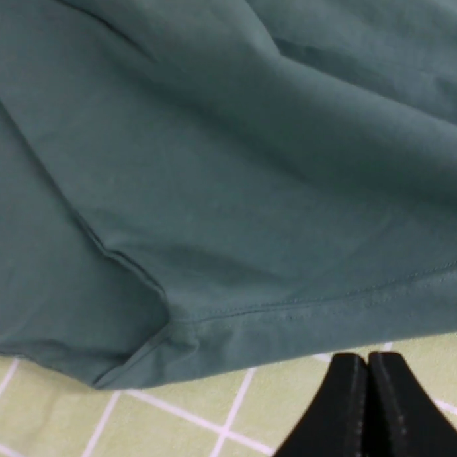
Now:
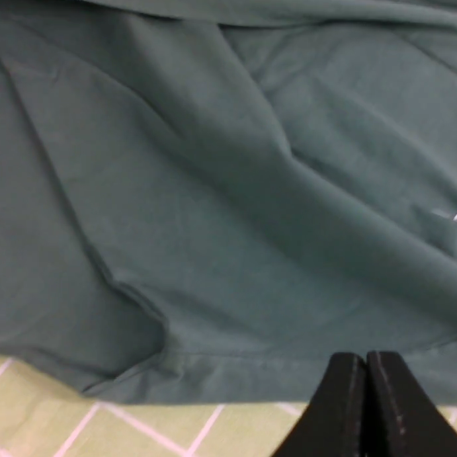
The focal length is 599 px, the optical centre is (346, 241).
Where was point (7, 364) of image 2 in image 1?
[15, 364]
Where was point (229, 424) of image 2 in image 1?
[265, 387]
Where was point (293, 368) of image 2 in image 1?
[325, 311]
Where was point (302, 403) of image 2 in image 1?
[343, 349]
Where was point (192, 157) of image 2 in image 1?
[160, 82]
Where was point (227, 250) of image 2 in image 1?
[222, 186]
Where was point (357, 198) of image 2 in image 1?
[365, 87]
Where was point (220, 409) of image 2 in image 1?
[251, 372]
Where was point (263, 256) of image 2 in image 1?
[266, 185]
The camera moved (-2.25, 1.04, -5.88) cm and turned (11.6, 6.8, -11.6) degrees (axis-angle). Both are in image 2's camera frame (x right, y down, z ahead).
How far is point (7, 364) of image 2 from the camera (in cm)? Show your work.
In image 1: (15, 364)
Lens distortion: small
With the camera's turn undone = (15, 364) rotated by (-11.6, -6.8, 11.6) degrees = (-142, 424)
Shift in x = -142 - 7 = -149 px
Pixels from centre = -142 - 346 = -488 px
Depth = (focal length × move right - pixels from centre × move ahead) / shift = (599 × (-2.25) - (-488) × (-5.88)) / (-149) = (-1347.75 - 2869.44) / (-149) = -4217.19 / (-149) = 28.3 cm
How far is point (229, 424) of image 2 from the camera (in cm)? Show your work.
In image 1: (265, 387)
Lens distortion: small
With the camera's turn undone = (265, 387) rotated by (-11.6, -6.8, 11.6) degrees = (139, 500)
Shift in x = 139 - 229 = -90 px
Pixels from centre = 139 - 346 = -207 px
Depth = (focal length × move right - pixels from centre × move ahead) / shift = (599 × (-2.25) - (-207) × (-5.88)) / (-90) = (-1347.75 - 1217.16) / (-90) = -2564.91 / (-90) = 28.5 cm
